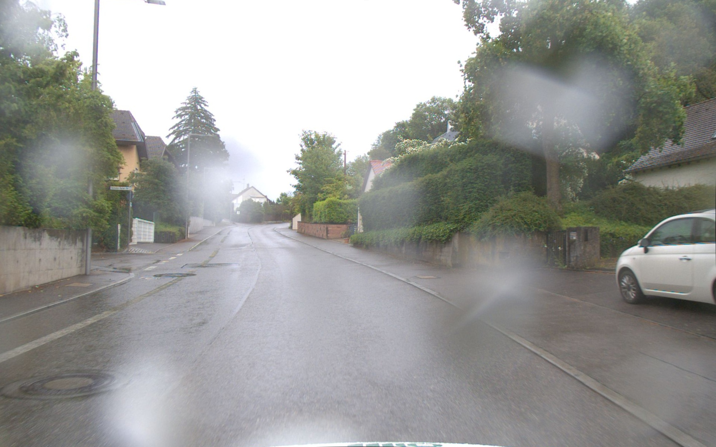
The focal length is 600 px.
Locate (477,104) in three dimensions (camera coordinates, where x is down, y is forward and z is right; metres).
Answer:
(-3.54, 19.36, 3.66)

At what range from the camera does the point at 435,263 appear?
21.8 meters

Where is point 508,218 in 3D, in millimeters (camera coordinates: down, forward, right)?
(-54, 17616, 4224)

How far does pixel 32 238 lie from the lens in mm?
14000

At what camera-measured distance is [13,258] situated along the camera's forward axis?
12967 millimetres

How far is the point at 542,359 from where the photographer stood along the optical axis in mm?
6577

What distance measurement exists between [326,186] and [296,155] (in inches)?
748

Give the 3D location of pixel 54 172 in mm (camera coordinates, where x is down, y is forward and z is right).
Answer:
(-1067, 14171, -7284)

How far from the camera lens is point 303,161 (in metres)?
67.3

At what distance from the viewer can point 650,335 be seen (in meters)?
7.52

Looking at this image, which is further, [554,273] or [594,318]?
[554,273]

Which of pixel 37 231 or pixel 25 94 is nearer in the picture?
pixel 25 94

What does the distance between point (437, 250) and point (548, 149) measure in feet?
17.2

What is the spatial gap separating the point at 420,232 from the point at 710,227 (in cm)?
1545

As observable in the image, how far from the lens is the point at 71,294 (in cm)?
1341

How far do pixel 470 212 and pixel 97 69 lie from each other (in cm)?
1242

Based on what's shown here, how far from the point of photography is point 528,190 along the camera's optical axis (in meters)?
18.9

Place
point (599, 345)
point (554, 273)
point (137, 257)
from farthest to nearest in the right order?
1. point (137, 257)
2. point (554, 273)
3. point (599, 345)

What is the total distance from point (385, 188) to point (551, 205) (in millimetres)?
14269

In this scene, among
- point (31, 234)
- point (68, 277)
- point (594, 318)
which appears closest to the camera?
point (594, 318)

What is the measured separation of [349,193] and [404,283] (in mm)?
42465

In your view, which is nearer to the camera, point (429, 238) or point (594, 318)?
point (594, 318)

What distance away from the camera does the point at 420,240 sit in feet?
80.8
